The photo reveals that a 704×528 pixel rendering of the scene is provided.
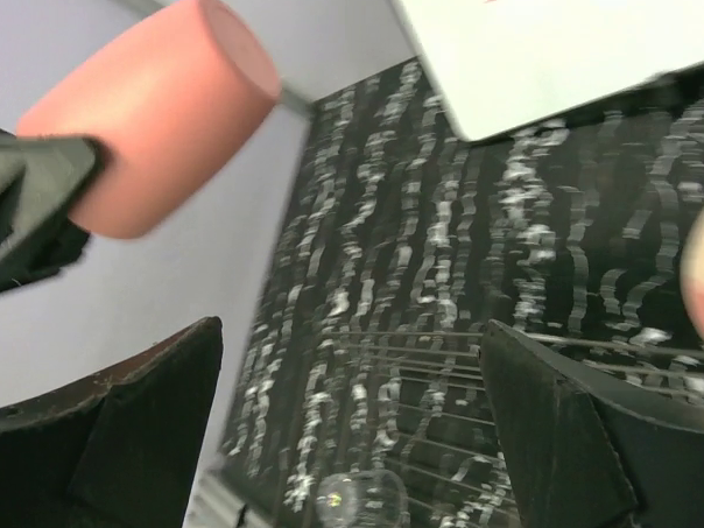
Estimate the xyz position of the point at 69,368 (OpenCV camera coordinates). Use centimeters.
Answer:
(-42.4, 15.8, 67.6)

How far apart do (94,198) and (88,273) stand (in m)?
0.574

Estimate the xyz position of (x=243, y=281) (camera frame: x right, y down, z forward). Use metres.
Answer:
(-0.204, 0.033, 0.856)

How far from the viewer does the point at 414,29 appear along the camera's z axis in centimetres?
53.6

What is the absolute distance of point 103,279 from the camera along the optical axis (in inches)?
27.82

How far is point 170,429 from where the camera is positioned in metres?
0.109

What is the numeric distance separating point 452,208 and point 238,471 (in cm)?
53.6

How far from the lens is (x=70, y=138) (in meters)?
0.188

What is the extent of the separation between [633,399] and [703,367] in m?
0.338

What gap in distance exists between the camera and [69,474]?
0.234ft

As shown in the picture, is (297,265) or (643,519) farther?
(297,265)

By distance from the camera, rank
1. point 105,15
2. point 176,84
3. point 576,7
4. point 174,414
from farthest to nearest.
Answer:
point 105,15, point 576,7, point 176,84, point 174,414

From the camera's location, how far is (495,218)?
0.521m

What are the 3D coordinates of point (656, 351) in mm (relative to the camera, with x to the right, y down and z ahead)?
(246, 71, 363)

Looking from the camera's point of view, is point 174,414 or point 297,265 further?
point 297,265

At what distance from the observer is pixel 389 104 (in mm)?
745

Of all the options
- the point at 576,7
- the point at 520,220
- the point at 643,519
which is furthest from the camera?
the point at 520,220

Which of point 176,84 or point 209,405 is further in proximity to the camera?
point 176,84

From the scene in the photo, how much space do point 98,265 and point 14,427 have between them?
724 millimetres

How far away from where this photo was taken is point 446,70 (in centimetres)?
53.9

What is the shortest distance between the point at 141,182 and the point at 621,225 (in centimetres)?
40.2

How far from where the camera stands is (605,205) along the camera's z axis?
0.432 metres

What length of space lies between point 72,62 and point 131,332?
0.420 m
